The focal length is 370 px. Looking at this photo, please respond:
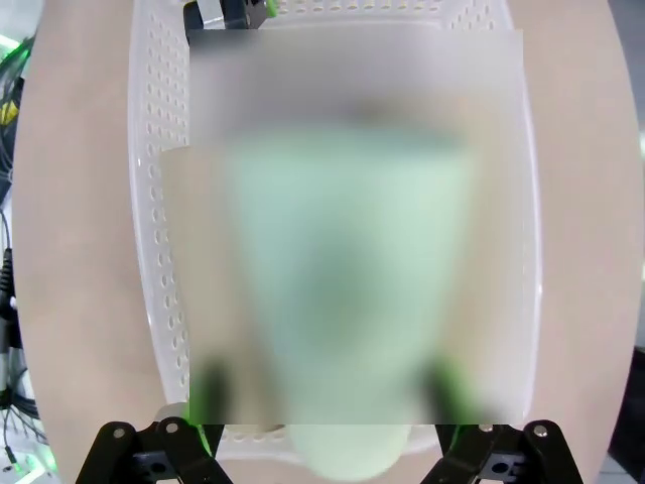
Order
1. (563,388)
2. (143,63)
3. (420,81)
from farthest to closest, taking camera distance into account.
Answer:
(563,388) → (420,81) → (143,63)

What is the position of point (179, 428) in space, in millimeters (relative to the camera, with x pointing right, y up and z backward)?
(-41, -49, -92)

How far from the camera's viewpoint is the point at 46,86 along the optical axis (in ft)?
0.79

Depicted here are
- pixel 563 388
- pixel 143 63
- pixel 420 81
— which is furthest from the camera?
pixel 563 388

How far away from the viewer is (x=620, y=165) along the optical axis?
0.24m

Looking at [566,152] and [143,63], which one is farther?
[566,152]

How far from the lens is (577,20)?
23.1 centimetres

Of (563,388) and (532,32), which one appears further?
(563,388)

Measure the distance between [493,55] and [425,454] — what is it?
294 millimetres

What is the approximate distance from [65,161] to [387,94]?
262 millimetres

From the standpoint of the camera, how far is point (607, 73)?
23.4cm

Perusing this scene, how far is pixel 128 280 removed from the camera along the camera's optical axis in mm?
253

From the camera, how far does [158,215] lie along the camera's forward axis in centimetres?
18.2

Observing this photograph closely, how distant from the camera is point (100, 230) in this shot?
0.25 metres

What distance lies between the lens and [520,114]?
0.553 feet

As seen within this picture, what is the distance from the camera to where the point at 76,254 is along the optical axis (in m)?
0.25

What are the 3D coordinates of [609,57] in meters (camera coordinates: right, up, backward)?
(0.270, 0.187, -0.233)

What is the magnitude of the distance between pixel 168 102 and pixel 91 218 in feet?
0.40

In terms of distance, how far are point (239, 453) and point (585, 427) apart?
0.32 m

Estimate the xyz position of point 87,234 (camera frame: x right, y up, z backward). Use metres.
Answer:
(-0.188, 0.017, -0.251)

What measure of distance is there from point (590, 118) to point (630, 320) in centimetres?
18.8

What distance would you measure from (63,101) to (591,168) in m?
0.45

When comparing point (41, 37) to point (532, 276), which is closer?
point (532, 276)
